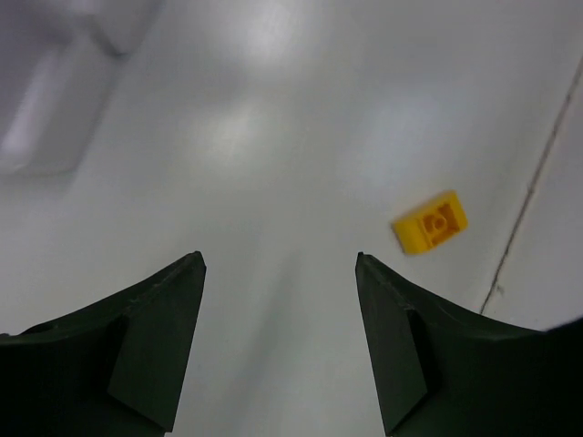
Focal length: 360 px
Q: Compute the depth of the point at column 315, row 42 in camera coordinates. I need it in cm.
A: 28.6
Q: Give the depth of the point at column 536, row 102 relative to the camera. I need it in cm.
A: 32.9
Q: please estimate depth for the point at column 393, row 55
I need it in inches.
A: 11.8
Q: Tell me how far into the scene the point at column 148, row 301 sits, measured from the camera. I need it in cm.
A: 9.5
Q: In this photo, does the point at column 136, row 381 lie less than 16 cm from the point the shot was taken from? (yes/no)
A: yes
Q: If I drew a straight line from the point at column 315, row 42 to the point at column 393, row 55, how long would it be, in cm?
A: 6.7
